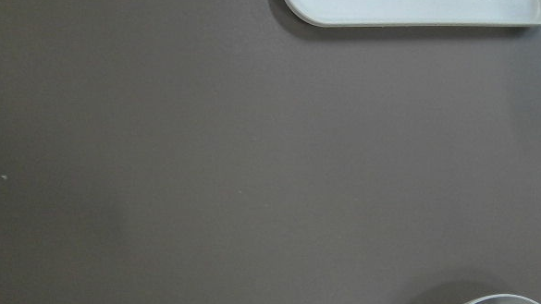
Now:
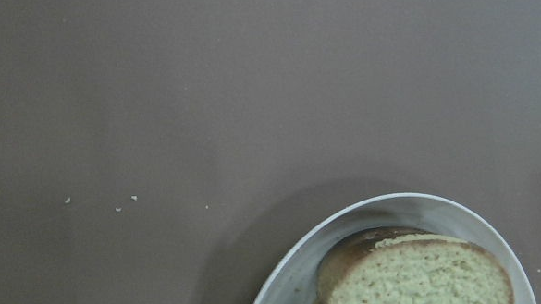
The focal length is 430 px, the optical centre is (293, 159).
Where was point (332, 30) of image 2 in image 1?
[423, 175]
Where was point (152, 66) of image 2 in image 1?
[316, 225]
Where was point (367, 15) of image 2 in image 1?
[445, 160]
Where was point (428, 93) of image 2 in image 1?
[491, 210]
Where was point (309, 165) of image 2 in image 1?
[418, 278]
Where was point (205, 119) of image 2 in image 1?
[351, 256]
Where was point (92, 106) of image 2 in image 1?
[284, 260]
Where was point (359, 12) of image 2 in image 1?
[439, 159]
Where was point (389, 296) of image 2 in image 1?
out of view
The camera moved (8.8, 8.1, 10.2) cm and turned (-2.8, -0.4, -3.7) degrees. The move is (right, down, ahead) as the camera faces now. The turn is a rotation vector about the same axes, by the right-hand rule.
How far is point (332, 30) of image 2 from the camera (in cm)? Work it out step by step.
In image 1: (423, 175)
Lens distortion: small
With the camera's turn undone = (423, 175) rotated by (2.8, 0.4, 3.7) degrees = (426, 162)
Parallax in y = 162 - 30 = 132 px
Pixels from centre = 162 - 159 = 3 px
Depth = (focal length * move down - pixels from centre * move ahead) / parallax = (430 * 8.1 - 3 * 10.2) / 132 = (3483 - 30.6) / 132 = 3452.4 / 132 = 26.2 cm
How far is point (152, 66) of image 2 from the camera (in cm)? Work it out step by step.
In image 1: (316, 225)
Lens distortion: small
With the camera's turn undone = (316, 225) rotated by (2.8, 0.4, 3.7) degrees = (315, 205)
Parallax in x = 315 - 152 = 163 px
Pixels from centre = 315 - 293 = 22 px
Depth = (focal length * move right - pixels from centre * move ahead) / parallax = (430 * 8.8 - 22 * 10.2) / 163 = (3784 - 224.4) / 163 = 3559.6 / 163 = 21.8 cm
